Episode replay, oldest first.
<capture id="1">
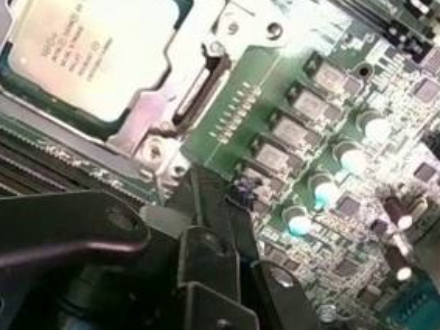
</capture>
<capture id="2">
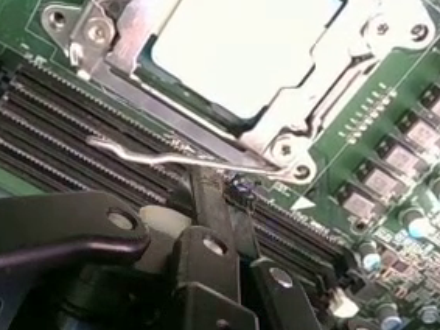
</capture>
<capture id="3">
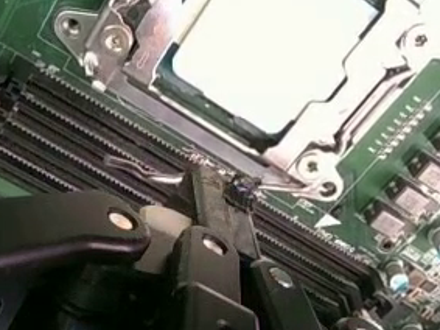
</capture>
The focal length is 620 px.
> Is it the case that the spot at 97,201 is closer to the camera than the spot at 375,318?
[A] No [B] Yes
B
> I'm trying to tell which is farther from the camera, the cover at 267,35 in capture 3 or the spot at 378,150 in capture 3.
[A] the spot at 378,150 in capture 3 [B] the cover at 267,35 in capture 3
A
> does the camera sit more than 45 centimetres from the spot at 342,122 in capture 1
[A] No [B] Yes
A
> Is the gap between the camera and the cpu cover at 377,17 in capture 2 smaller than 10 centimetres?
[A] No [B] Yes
A
